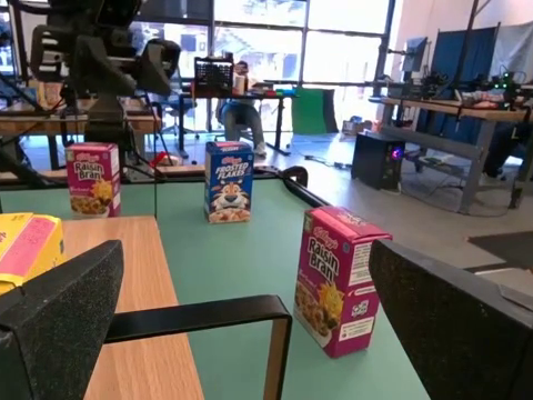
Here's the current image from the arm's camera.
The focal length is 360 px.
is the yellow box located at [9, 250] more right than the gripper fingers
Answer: nope
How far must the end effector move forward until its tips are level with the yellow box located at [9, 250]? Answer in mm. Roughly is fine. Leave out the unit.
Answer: 41
